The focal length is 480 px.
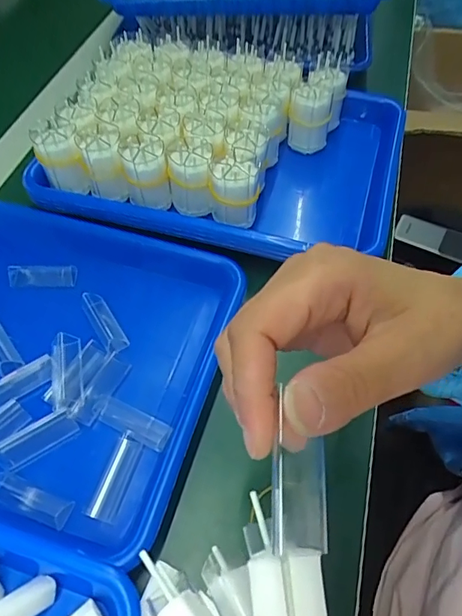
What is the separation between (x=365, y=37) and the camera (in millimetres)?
643

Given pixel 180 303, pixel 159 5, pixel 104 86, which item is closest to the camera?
pixel 180 303

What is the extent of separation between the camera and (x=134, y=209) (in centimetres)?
41.2

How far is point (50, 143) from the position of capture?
16.10 inches

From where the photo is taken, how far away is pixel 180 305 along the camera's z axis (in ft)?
1.301

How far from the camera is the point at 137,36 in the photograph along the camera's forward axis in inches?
19.88

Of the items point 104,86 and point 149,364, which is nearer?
point 149,364

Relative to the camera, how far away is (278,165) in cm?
48.7

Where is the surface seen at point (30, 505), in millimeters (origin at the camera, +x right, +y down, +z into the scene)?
(-130, 127, 307)

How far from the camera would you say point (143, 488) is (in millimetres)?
315

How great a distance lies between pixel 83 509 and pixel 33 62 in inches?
41.82

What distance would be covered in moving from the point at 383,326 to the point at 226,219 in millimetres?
269

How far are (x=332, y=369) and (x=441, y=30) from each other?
121.8 centimetres

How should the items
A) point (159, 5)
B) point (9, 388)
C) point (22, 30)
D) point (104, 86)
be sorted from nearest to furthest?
1. point (9, 388)
2. point (104, 86)
3. point (159, 5)
4. point (22, 30)

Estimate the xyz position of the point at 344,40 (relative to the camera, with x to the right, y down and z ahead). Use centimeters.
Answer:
(14.0, -32.9, 58.4)

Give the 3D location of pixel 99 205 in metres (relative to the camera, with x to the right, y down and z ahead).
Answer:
(-0.115, -0.090, 0.417)

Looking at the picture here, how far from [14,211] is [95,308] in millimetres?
137

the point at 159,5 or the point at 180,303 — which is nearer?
the point at 180,303

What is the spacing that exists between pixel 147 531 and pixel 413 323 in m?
0.205

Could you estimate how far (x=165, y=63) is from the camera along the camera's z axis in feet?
1.595

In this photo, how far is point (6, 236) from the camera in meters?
0.428

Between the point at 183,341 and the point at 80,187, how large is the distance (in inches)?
7.36
